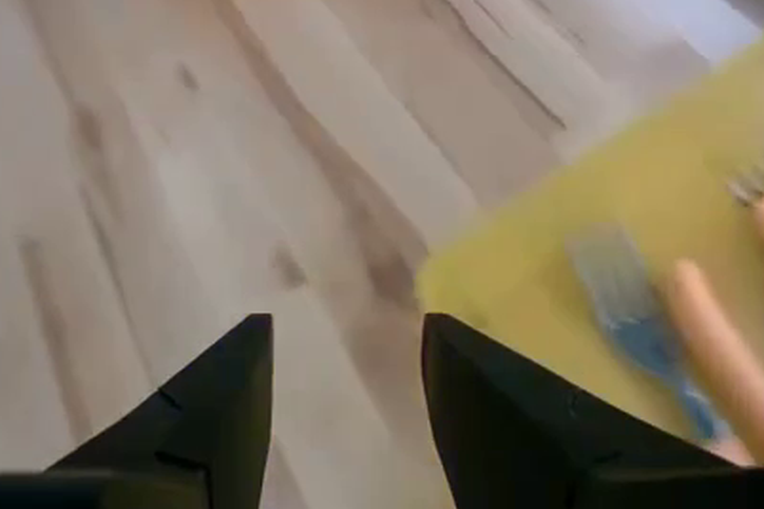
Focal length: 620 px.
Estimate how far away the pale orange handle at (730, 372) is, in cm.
21.8
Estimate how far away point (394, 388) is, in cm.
26.4
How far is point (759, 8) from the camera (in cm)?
29.6
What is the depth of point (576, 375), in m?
0.247
